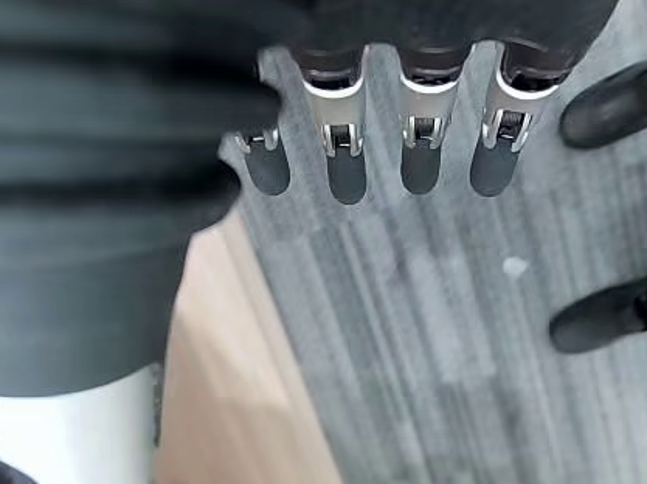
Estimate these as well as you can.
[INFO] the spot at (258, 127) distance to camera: 0.072m
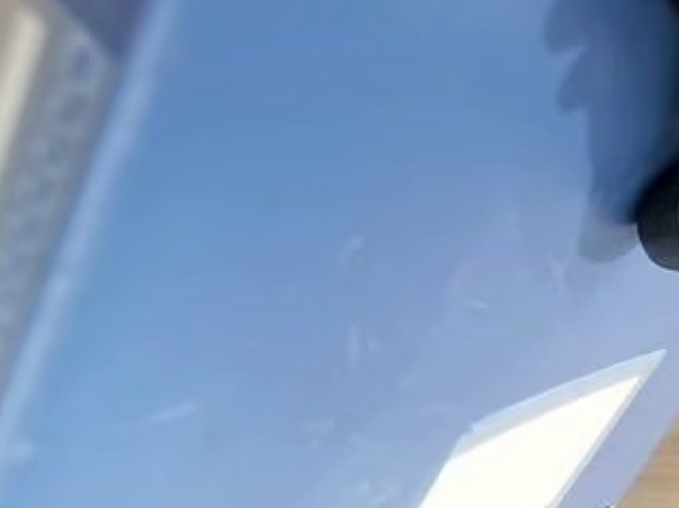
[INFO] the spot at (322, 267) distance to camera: 0.077m
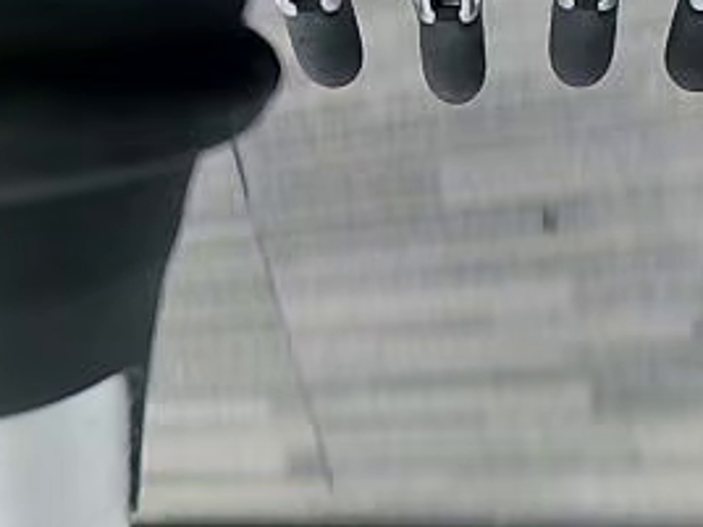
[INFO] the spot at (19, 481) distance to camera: 0.072m
